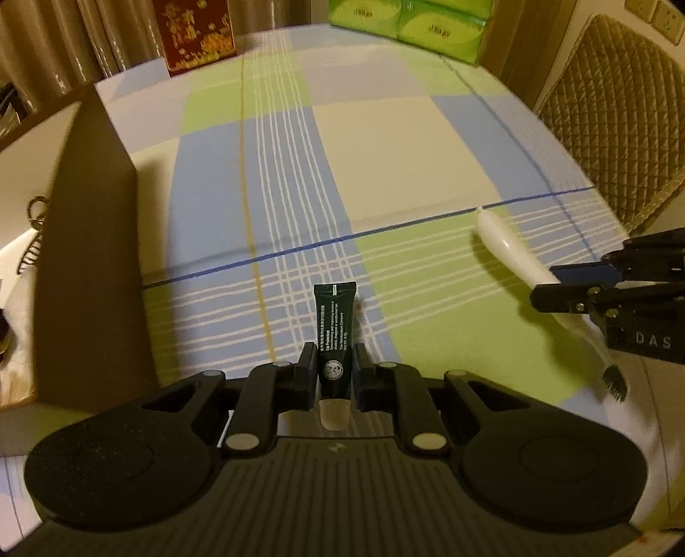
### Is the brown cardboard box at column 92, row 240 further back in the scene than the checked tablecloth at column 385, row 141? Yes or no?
No

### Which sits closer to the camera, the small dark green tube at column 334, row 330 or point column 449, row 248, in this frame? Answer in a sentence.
The small dark green tube at column 334, row 330 is nearer.

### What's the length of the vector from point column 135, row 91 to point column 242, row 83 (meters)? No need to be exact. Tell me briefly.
Just about 0.18 meters.

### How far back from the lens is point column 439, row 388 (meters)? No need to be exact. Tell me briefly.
Roughly 0.09 meters from the viewpoint.

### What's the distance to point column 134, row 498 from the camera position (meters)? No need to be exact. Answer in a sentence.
Its depth is about 0.04 meters.

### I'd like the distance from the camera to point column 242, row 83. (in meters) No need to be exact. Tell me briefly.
Roughly 0.34 meters from the viewpoint.

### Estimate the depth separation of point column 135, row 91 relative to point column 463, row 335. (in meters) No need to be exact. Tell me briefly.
Roughly 0.15 meters farther from the camera.

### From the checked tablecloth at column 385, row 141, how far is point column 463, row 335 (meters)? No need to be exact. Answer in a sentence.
That's roughly 0.20 meters.

